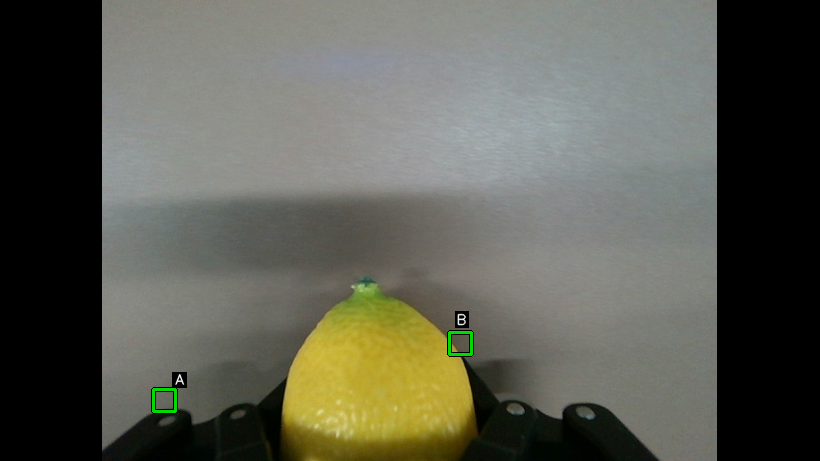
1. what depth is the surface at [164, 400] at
15.3cm
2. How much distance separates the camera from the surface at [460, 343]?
15.0cm
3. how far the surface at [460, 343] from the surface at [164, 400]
12.5cm
